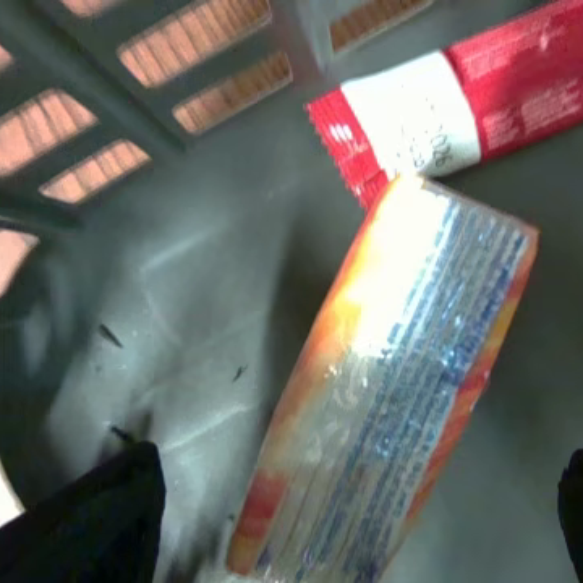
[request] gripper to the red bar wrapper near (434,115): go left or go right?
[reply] right
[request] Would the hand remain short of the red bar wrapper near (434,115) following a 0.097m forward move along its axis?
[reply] no
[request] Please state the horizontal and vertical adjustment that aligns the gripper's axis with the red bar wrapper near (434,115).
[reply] right 0.017m, up 0.055m
